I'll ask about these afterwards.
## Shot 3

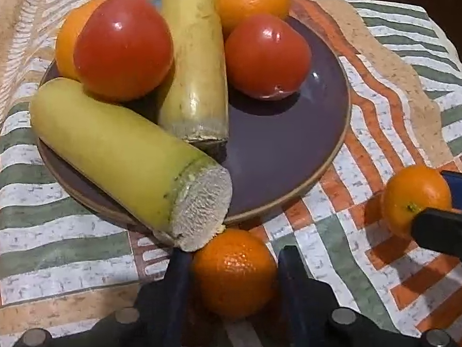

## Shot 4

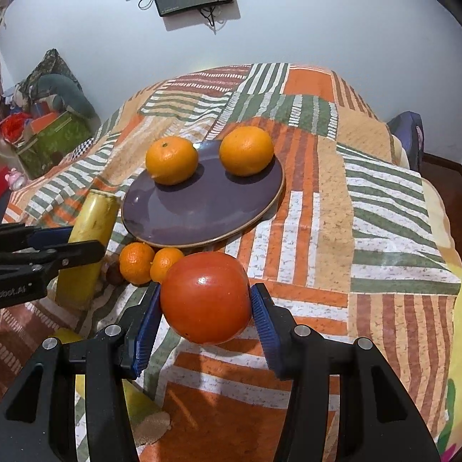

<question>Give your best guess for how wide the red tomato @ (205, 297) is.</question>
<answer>Maybe 1.6 inches.</answer>
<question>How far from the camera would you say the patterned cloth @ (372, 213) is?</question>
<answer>I'd estimate 6.5 inches.</answer>
